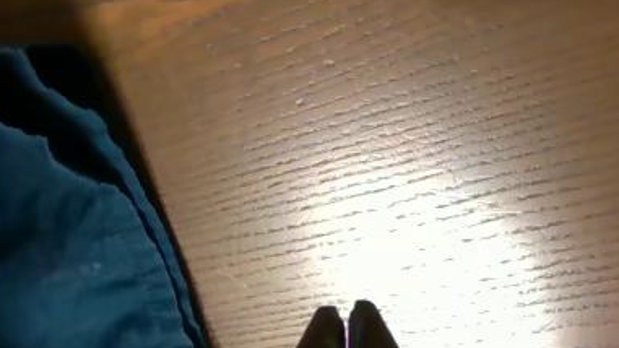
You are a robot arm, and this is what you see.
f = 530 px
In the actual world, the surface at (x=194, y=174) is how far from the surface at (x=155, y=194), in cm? 2.0 cm
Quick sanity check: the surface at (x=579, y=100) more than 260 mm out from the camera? no
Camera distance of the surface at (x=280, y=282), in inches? 8.3 in
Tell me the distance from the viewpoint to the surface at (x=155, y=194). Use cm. 20.9 cm
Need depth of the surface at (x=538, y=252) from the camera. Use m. 0.181 m
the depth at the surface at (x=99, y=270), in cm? 22.0 cm
